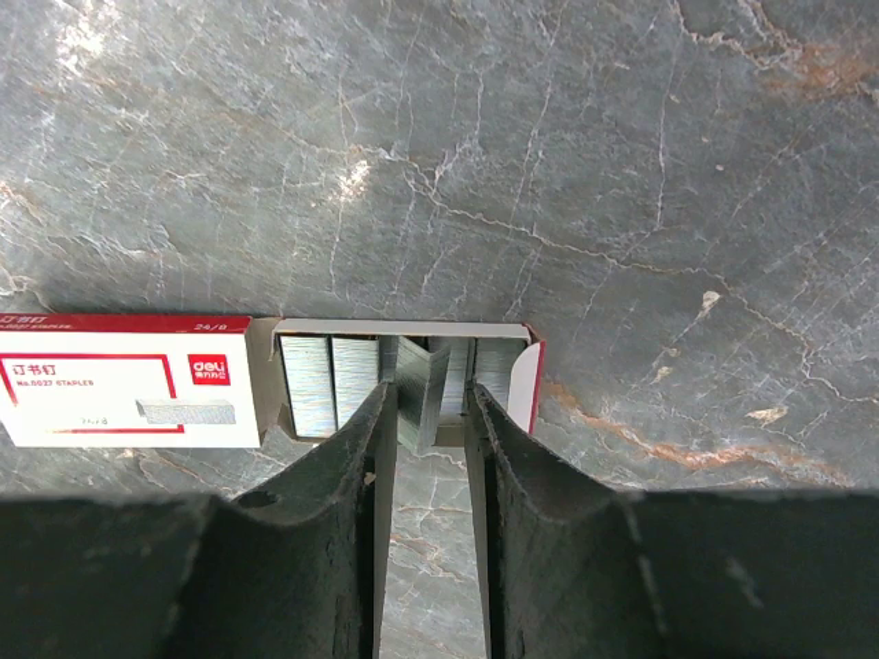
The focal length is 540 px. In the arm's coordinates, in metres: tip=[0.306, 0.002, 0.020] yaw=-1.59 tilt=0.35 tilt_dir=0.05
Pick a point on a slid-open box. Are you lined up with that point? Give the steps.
Slid-open box: at (89, 378)
Going straight down, the gripper lands at: (429, 381)
Offset right in the picture ≈ -0.090 m
Offset up in the picture ≈ 0.009 m
Picture right, in the arm's axes = (cos(yaw), sin(yaw)) = (cos(-1.59), sin(-1.59)) = (-0.019, -1.000)
Picture up, in the arm's axes = (-sin(yaw), cos(yaw)) = (1.000, -0.019)
Move = offset right × picture right + offset up × picture up = -0.090 × (-0.019, -1.000) + 0.009 × (1.000, -0.019) = (0.011, 0.090) m
New position = tip + move = (0.306, 0.002) + (0.011, 0.090) = (0.317, 0.092) m
Length of the move = √(0.011² + 0.090²) = 0.091 m
Lined up (within 0.02 m)? 0.091 ≥ 0.02, so no
